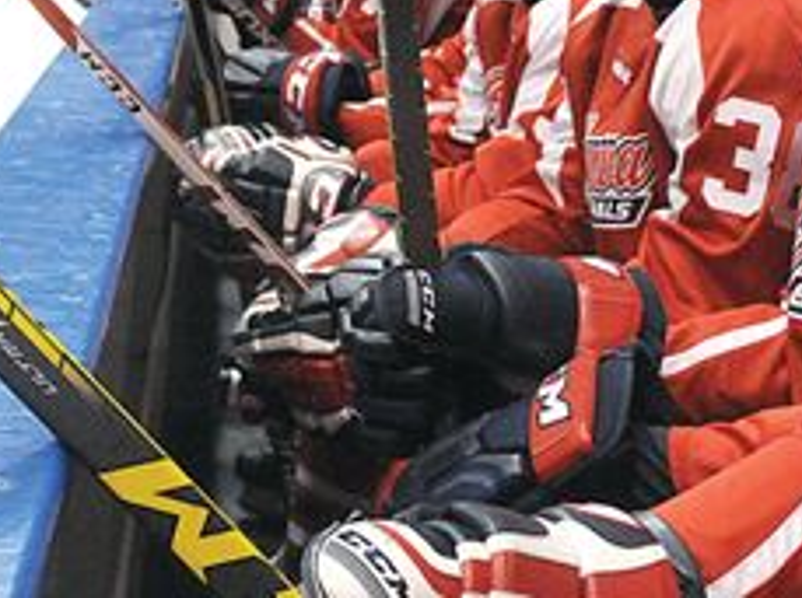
[request] What distance separates the red and white glove @ (295, 183) from the camera?
(1) 6 ft
(2) 12 ft
[reply] 2
[request] Distance to the spot at pixel (337, 106) exceeds distance to the spot at pixel (621, 141) by how much?
(1) 7 ft
(2) 4 ft
(3) 3 ft
[reply] 2
[request] In this picture, how far from the camera is the hockey glove @ (569, 417)?
(1) 8 ft
(2) 17 ft
(3) 34 ft
[reply] 1
